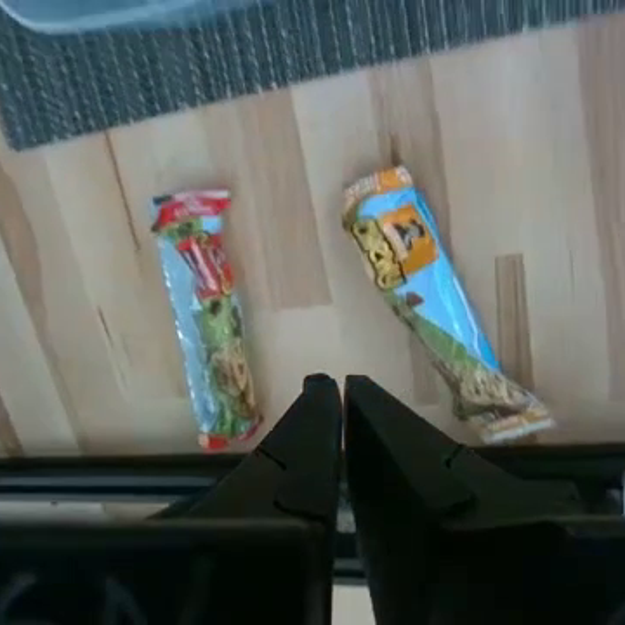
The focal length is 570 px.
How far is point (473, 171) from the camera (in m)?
0.235
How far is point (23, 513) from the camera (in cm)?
37.8
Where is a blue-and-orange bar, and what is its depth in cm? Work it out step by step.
Position in the image: (443, 304)
Opposite edges: (362, 178), (515, 440)
Size in pixels = √((515 − 362)² + (440 − 178)²) = 303 px
Real size ≈ 13.6 cm
Depth = focal length × real size ÷ size in pixels = 570 × 13.6 ÷ 303 = 25.6 cm
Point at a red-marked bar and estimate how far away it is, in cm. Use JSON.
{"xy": [207, 313], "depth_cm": 26.3}
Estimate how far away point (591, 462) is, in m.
0.241
